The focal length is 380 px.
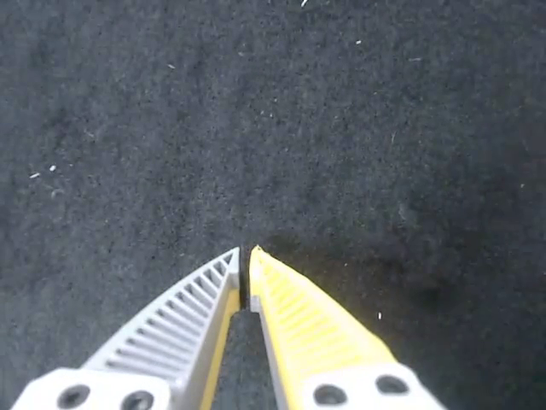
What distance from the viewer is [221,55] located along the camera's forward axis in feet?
0.485

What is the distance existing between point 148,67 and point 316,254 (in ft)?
0.316

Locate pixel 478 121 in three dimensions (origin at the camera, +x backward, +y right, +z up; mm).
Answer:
(-137, 72, 29)

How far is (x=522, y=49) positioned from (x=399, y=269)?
90 mm

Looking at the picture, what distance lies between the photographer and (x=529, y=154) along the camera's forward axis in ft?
0.439

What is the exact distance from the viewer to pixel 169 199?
14.4 cm

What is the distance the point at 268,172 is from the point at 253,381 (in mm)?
74

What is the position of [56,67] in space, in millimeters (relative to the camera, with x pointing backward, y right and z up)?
(-154, -86, 54)

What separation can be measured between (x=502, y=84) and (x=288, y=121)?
0.077 meters

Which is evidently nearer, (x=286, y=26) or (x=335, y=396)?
(x=335, y=396)

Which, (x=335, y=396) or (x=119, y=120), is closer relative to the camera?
(x=335, y=396)

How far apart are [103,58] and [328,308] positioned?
0.421 feet

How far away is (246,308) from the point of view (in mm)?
135

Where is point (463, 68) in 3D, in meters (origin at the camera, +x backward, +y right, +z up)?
(-0.139, 0.068, 0.049)

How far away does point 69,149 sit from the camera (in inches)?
5.90

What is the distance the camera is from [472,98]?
0.138 meters

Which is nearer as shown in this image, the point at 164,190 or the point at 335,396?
the point at 335,396

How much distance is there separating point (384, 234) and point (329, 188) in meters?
0.025

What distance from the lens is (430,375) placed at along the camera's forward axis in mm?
131

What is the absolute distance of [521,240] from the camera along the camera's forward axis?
0.132m

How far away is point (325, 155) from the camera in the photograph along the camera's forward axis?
0.141 meters
